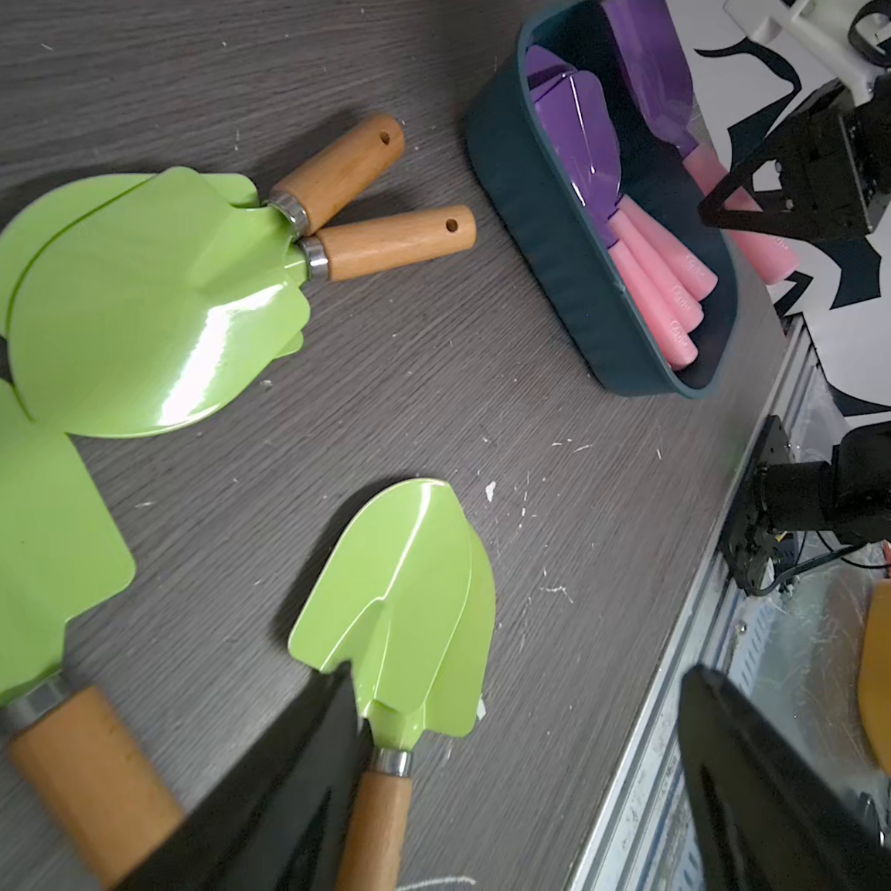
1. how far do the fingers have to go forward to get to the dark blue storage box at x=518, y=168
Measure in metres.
0.255 m
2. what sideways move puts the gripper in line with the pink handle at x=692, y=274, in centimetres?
14.0 cm to the right
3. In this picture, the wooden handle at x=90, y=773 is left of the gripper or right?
Left
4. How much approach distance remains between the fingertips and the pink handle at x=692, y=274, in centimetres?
33.1 cm
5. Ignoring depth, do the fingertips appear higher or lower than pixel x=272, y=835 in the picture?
Higher
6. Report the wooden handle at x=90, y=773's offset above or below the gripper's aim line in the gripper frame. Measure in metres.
0.066 m down
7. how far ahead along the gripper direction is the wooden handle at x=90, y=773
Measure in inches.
1.0 in
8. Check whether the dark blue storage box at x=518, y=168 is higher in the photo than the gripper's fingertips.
Yes
